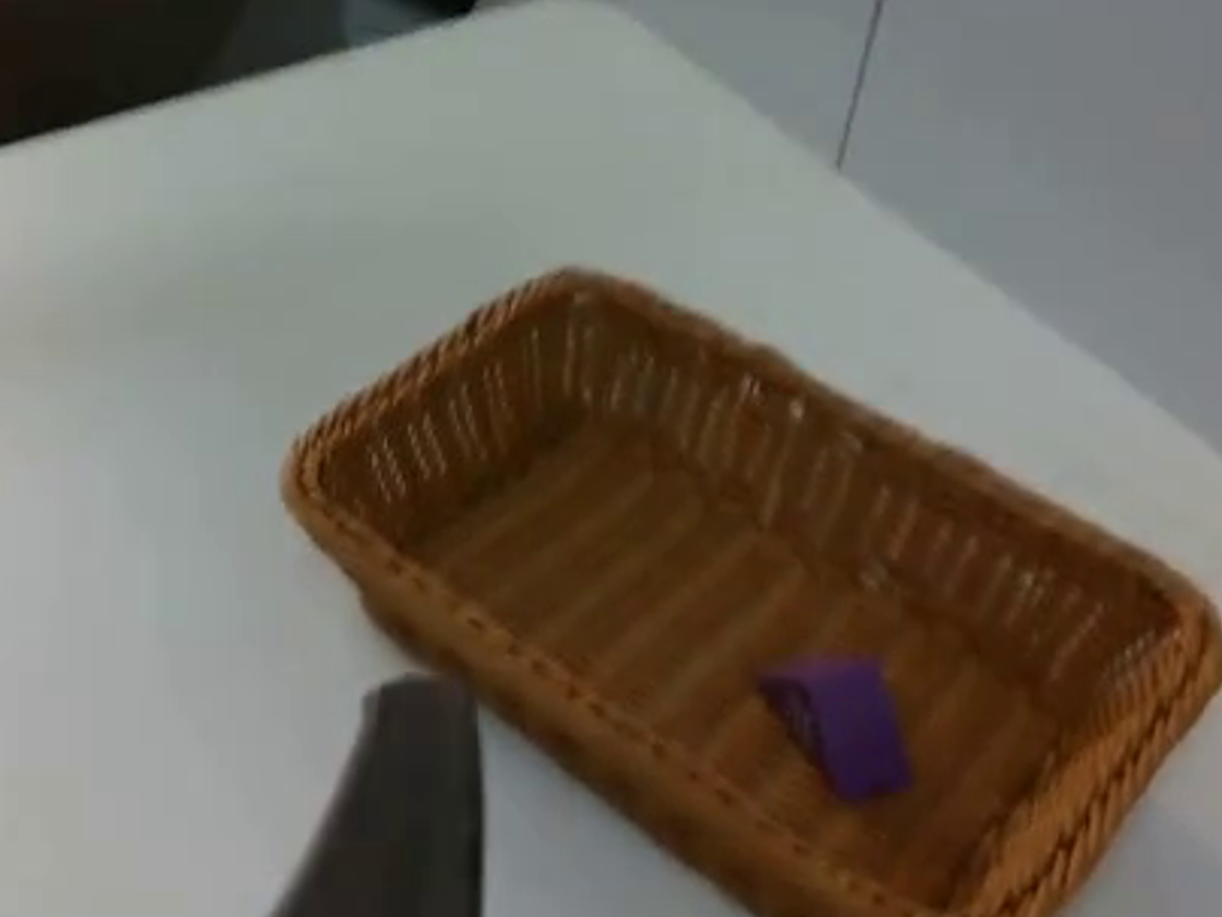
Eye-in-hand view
[request] Tell me how far into the scene the basket weave seen at (x=600, y=503) sits, measured from the camera.
A: 214.6 cm
B: 75.6 cm
C: 127.4 cm
D: 44.9 cm
[reply] B
[request] To grasp the block seen at (x=836, y=706), what opening width is needed?
A: 3.6 cm
B: 15.2 cm
C: 7.3 cm
[reply] A
[request] Check the length of the block seen at (x=836, y=706).
A: 10.6 cm
B: 2.4 cm
C: 1.1 cm
D: 5.0 cm
[reply] D
[request] what's the real distance the basket weave seen at (x=600, y=503) to the block seen at (x=836, y=706)
A: 14.5 cm
B: 53.2 cm
C: 27.8 cm
[reply] A
[request] what depth is the block seen at (x=836, y=706) at
A: 64.1 cm
B: 139.4 cm
[reply] A
